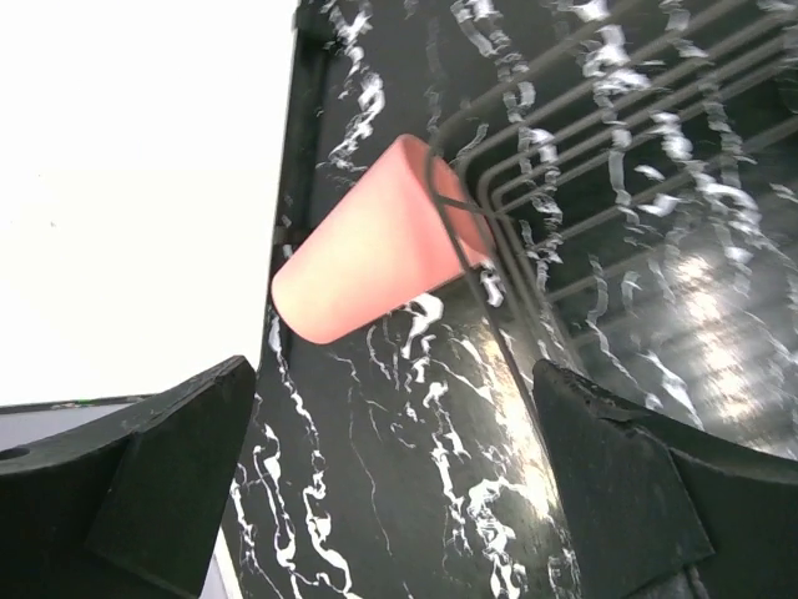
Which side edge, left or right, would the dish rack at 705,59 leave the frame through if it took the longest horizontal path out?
Left.

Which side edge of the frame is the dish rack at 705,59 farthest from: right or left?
Left.

